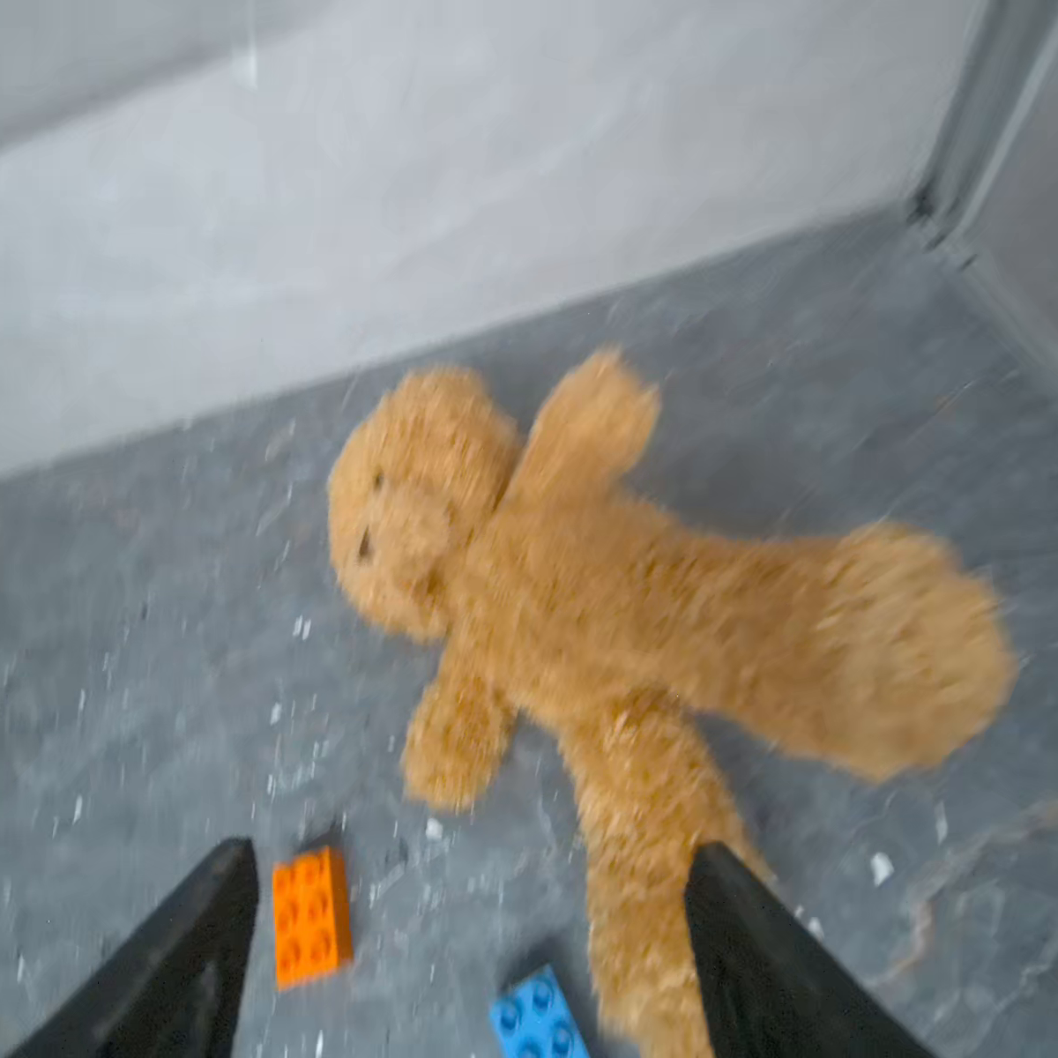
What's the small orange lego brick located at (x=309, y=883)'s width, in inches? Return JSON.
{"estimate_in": 1.4}
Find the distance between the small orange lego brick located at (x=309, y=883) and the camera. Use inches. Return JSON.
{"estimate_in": 11.8}
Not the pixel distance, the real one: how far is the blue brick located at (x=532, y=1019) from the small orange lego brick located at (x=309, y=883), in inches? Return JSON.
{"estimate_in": 4.8}
